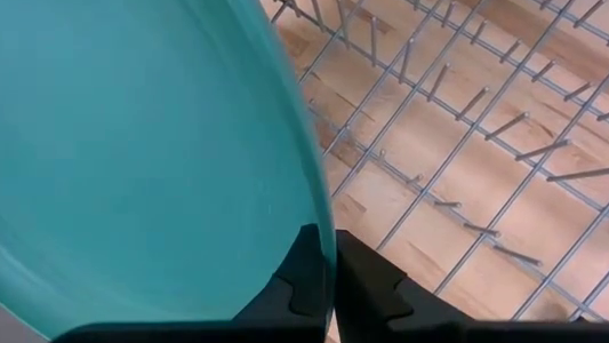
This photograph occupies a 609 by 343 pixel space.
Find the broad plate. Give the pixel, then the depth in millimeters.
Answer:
[98, 148], 158 millimeters

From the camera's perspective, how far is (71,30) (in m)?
0.14

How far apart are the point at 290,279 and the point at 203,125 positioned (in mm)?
78

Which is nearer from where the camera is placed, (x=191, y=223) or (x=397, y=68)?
(x=191, y=223)

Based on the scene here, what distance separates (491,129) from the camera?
0.39 metres

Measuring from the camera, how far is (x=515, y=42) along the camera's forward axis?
1.251 feet

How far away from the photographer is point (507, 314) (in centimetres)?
36.8

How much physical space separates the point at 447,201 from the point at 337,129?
0.460 feet

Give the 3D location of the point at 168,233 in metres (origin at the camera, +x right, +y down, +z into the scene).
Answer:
(-0.061, 0.028, 0.165)

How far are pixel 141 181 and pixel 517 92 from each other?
1.243 ft

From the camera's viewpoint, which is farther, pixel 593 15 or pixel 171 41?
pixel 593 15

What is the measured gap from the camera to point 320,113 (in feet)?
1.39

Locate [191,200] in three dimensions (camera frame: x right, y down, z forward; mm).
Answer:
(-47, 12, 151)

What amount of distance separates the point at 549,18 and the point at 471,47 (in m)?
0.08

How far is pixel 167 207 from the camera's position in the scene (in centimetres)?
15.8

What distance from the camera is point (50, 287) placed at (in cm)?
19.2

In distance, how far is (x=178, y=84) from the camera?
0.417 ft

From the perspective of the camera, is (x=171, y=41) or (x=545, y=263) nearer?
(x=171, y=41)
